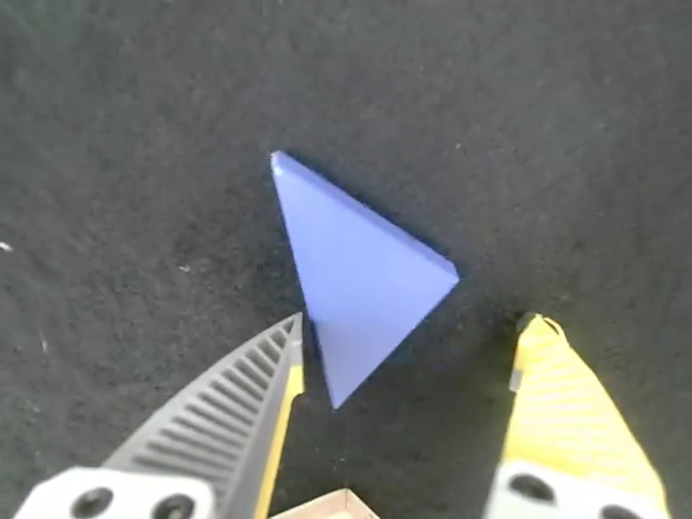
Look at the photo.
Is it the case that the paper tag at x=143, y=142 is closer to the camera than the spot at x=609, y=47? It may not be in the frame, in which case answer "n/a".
n/a
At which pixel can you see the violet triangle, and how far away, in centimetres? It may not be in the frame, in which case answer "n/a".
x=358, y=270, 10.7 cm
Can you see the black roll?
No.
